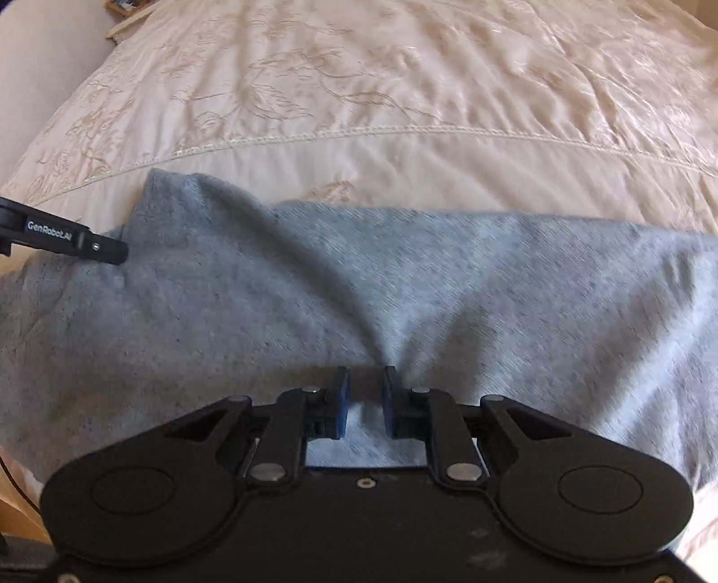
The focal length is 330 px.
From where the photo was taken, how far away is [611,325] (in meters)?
0.148

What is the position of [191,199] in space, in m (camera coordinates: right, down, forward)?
(-0.109, -0.060, 0.181)

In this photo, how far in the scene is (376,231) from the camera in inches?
6.65

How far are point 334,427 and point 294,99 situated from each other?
251mm

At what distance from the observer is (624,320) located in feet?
0.484

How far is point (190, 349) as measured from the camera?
0.151 m

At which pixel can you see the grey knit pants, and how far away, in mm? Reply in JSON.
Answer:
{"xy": [404, 277], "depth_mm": 163}

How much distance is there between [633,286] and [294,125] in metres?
0.256

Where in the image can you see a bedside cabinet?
(125,10)

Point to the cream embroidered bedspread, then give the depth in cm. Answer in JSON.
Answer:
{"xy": [404, 90], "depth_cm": 22.7}

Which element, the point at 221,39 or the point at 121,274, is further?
the point at 221,39

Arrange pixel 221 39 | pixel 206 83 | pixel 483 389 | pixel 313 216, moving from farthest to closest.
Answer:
pixel 221 39 → pixel 206 83 → pixel 313 216 → pixel 483 389

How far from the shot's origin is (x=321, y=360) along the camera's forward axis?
141 mm

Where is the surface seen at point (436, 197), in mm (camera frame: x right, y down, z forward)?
(40, -59, 190)

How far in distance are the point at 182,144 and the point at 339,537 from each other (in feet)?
0.974

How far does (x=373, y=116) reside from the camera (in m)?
0.219

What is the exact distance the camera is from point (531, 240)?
0.551ft

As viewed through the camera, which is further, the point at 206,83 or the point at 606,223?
the point at 206,83

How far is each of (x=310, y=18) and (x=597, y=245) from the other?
15.51 inches

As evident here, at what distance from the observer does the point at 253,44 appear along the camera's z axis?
0.287 meters
